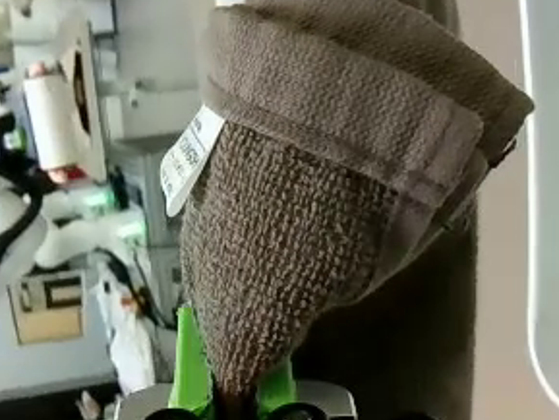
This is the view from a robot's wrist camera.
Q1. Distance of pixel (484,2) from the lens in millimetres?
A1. Depth: 445 millimeters.

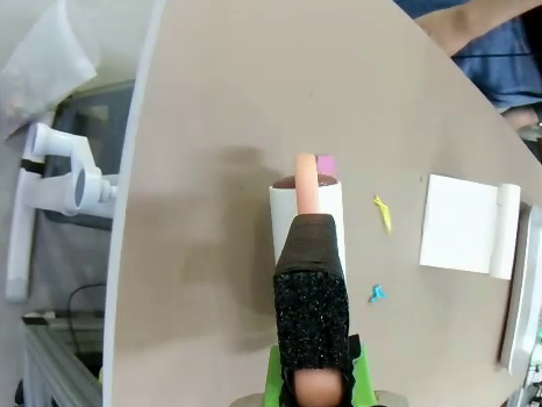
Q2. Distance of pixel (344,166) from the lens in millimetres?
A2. Depth: 344 millimeters.

